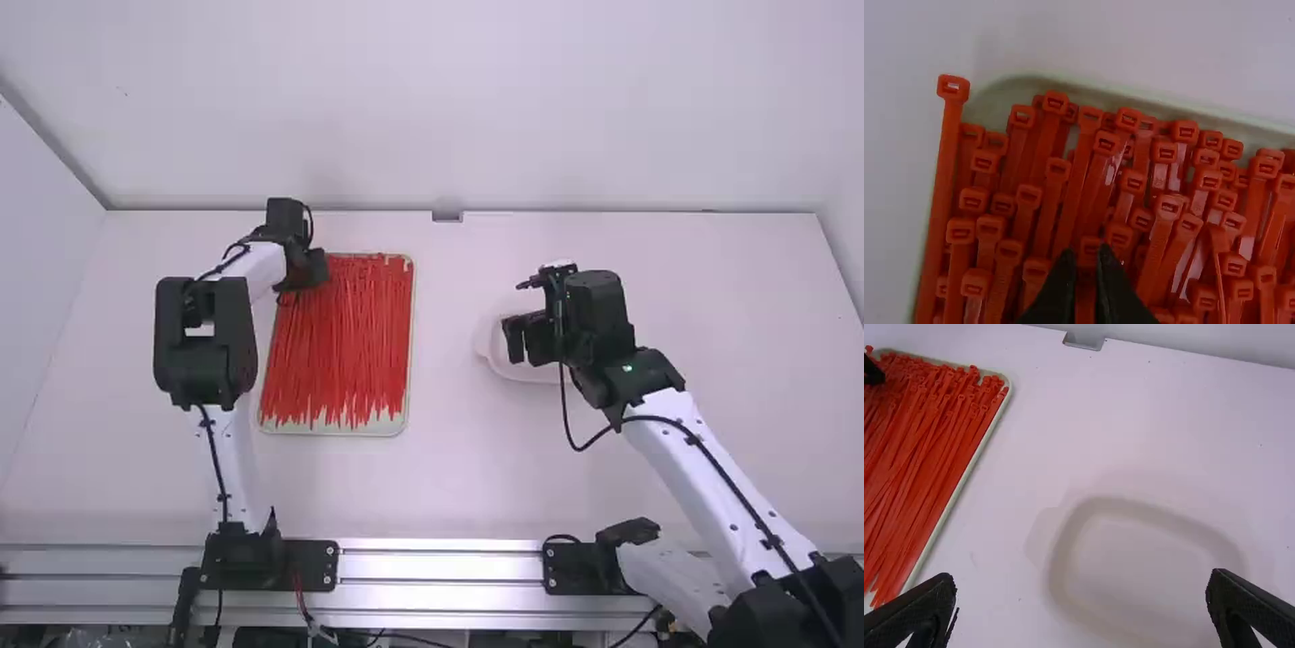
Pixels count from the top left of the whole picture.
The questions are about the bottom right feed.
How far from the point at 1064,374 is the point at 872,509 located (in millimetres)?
314

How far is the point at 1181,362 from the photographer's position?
0.389 m

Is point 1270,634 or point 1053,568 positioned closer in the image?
point 1270,634

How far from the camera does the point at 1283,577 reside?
0.271 m

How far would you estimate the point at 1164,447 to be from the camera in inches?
13.32

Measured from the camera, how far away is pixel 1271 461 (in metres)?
0.320

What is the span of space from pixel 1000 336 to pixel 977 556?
0.358m

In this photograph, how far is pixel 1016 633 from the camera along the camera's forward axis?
27.0 centimetres

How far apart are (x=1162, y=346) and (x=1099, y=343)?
0.332ft

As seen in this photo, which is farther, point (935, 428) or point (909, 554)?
point (935, 428)

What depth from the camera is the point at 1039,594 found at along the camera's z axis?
0.283 metres

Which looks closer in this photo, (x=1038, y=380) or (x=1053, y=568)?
(x=1053, y=568)

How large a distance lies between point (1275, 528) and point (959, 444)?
39.6 cm

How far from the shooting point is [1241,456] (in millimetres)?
326

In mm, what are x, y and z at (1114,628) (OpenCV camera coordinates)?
(34, 140, 266)

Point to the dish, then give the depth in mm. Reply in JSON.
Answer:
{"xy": [1134, 559], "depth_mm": 289}

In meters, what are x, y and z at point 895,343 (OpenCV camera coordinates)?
(-0.315, -0.247, 0.447)

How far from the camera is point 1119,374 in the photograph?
389 mm
